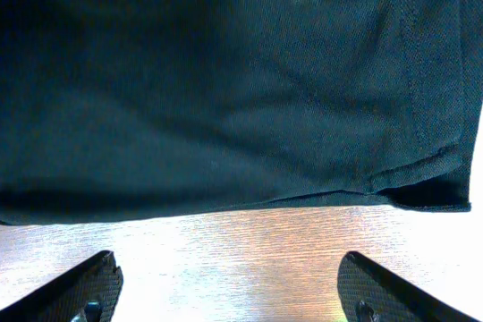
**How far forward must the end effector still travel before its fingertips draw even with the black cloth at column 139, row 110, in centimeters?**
9.8 cm

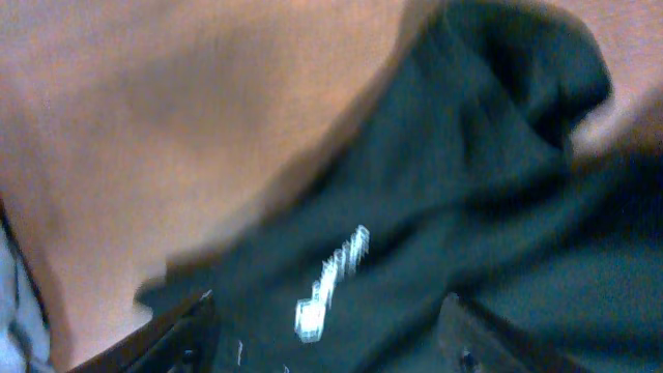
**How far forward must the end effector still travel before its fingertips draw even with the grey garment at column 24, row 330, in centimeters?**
16.6 cm

